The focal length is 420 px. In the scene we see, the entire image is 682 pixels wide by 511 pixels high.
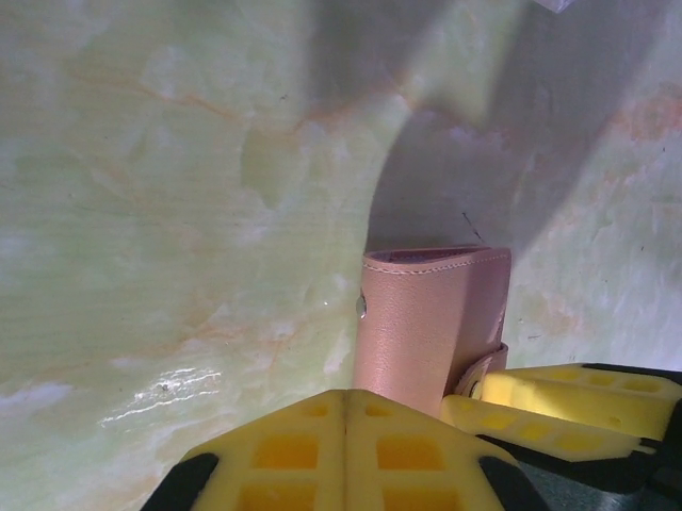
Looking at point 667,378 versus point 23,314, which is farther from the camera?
point 667,378

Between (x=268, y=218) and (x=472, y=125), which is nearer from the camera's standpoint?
(x=268, y=218)

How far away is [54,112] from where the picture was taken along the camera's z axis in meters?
0.081

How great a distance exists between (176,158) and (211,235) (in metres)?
0.020

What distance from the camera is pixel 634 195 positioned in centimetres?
27.8

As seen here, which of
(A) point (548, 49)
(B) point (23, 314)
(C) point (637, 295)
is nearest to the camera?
(B) point (23, 314)

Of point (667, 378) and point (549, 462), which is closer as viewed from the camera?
point (549, 462)

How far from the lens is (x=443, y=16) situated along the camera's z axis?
5.56 inches

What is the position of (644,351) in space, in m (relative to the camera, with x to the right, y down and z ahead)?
(0.260, 0.083, 0.356)

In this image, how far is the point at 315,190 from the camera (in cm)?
12.2

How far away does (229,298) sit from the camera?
11.1 cm

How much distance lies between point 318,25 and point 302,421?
3.94 inches

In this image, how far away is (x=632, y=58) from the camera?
0.239m

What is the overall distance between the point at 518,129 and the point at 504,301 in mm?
76

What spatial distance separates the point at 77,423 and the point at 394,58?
13.1 cm

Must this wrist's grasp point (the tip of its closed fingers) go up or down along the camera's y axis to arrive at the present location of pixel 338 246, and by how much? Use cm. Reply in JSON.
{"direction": "up", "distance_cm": 3.2}

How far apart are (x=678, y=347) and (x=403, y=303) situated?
0.452m

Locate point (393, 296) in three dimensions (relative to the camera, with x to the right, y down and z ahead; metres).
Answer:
(0.016, 0.013, 0.128)

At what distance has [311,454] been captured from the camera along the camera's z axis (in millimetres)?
71

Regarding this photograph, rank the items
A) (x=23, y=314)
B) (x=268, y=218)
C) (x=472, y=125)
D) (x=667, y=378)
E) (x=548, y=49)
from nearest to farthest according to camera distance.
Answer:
(x=23, y=314)
(x=268, y=218)
(x=667, y=378)
(x=472, y=125)
(x=548, y=49)

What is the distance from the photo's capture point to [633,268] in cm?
30.2

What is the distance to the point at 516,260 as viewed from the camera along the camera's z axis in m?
0.198

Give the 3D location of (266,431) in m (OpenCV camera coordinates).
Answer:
(-0.013, 0.030, 0.072)

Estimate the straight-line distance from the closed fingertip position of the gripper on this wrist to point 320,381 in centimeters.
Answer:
4.2

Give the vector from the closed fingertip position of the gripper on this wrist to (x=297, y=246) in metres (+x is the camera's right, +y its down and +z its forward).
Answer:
(-0.014, -0.032, 0.026)

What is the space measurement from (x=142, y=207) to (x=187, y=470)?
0.058 m

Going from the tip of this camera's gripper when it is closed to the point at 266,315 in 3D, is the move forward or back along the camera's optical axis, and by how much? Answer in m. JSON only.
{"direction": "forward", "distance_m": 0.023}
